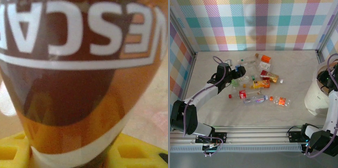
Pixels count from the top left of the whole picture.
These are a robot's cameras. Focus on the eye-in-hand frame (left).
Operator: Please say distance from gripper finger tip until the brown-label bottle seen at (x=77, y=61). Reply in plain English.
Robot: The fingertips are 6.1 cm from the brown-label bottle seen at (x=77, y=61).
